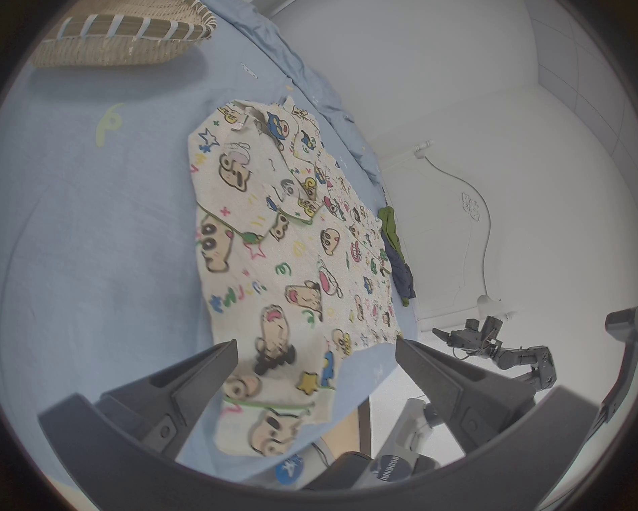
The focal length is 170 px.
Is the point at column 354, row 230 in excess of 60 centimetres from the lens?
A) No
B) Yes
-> A
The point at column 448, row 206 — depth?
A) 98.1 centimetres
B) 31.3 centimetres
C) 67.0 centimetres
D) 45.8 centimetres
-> A
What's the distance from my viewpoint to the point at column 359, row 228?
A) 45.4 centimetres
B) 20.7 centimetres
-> A
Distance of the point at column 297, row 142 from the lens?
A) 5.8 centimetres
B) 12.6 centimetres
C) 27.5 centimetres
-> C
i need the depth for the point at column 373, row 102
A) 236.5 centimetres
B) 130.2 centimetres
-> B
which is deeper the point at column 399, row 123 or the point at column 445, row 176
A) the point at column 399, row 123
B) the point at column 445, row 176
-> A
